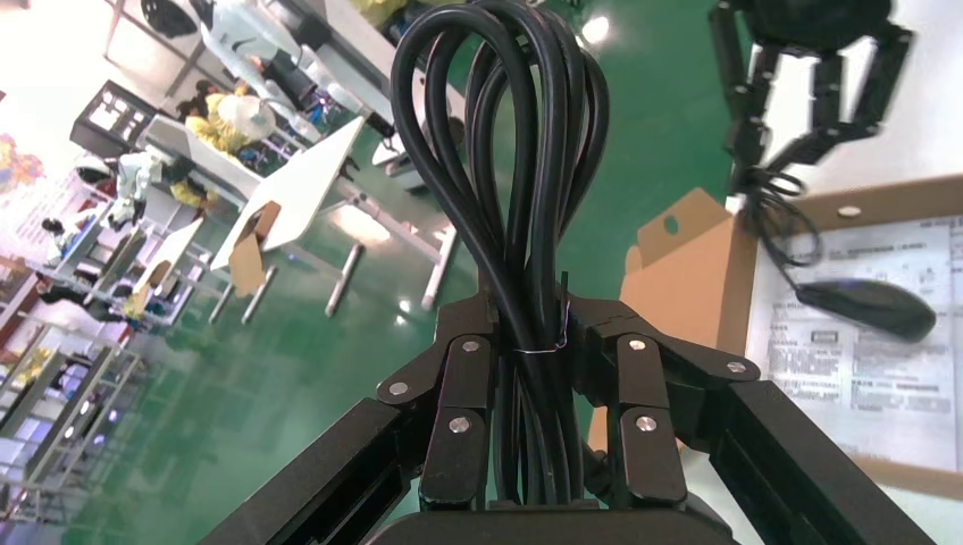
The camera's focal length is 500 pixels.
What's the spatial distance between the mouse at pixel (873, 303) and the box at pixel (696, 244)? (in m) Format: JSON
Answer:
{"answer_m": 0.165}
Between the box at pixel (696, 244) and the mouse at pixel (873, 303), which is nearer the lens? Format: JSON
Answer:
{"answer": "mouse"}
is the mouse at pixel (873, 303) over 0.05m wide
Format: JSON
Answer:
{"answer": false}
